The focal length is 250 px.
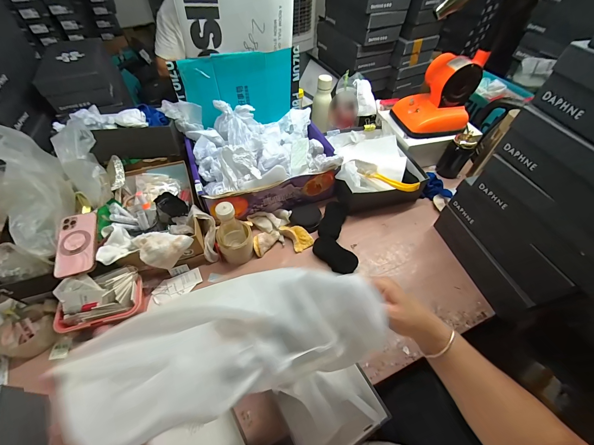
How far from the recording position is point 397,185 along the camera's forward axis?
0.715 m

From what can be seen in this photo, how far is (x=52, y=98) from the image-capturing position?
71.9 centimetres

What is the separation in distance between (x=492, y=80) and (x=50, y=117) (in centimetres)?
158.7

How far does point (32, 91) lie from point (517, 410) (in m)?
1.262

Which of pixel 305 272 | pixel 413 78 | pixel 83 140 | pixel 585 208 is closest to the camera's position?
pixel 305 272

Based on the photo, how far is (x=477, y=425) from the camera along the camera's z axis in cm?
32.7

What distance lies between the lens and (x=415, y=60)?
38.82 inches

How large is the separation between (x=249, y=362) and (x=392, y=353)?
0.420 m

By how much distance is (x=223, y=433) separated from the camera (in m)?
0.429

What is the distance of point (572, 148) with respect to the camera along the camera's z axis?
0.410 metres

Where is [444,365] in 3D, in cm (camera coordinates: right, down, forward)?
(19.9, 19.3, 34.1)

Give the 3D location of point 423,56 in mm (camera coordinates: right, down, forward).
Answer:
(498, -651, 995)

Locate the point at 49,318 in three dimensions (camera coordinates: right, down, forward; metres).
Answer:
(-0.521, 0.204, 0.535)

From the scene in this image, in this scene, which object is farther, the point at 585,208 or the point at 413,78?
the point at 413,78

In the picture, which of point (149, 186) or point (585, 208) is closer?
point (585, 208)

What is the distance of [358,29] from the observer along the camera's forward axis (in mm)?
890

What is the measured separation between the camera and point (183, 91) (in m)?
0.692

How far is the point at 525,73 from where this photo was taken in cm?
98.9

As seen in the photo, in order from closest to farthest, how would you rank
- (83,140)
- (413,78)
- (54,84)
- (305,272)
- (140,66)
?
(305,272) → (83,140) → (54,84) → (413,78) → (140,66)

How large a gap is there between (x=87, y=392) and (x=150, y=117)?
0.691 m

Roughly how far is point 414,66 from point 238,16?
29.18 inches

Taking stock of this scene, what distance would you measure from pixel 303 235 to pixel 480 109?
2.733 ft

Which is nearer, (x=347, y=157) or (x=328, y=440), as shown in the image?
(x=328, y=440)
